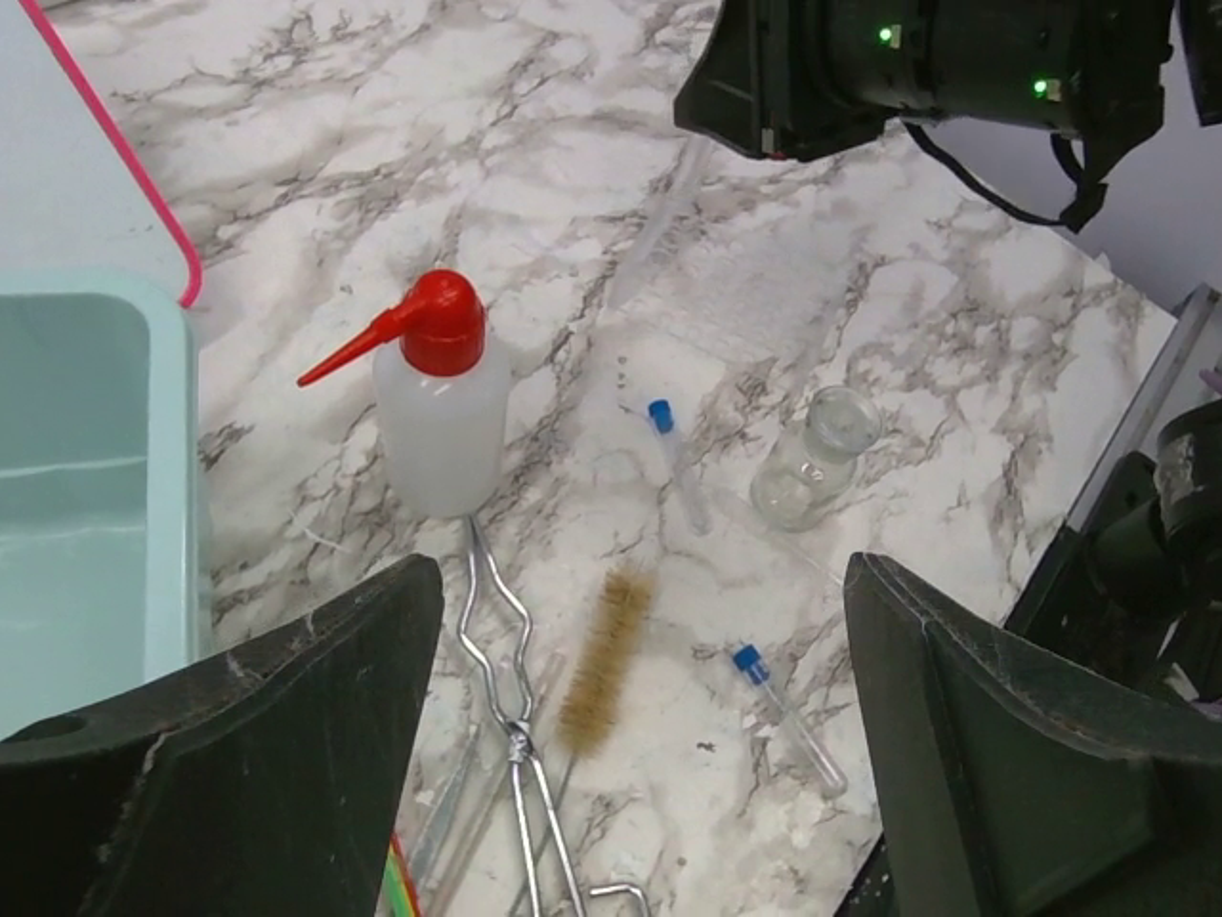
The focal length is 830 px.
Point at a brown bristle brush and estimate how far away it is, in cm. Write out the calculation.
Location: (627, 591)
Opposite edges: (574, 755), (637, 570)
Size in pixels = √((637 − 574)² + (755 − 570)²) = 195 px
Physical size ≈ 9.6 cm
Distance = focal length × physical size ÷ size in pixels = 830 × 9.6 ÷ 195 = 40.9 cm
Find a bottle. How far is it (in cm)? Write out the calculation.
Location: (806, 472)
Opposite edges: (781, 437), (850, 482)
Size in pixels = √((850 − 781)² + (482 − 437)²) = 82 px
Physical size ≈ 4.3 cm
Distance = focal length × physical size ÷ size in pixels = 830 × 4.3 ÷ 82 = 43.5 cm
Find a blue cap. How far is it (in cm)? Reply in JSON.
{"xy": [659, 411], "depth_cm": 48.4}
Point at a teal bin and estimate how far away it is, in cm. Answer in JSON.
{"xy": [35, 482], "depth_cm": 35.1}
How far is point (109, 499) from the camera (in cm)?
37.1
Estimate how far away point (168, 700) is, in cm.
8.1
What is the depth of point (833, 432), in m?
0.410
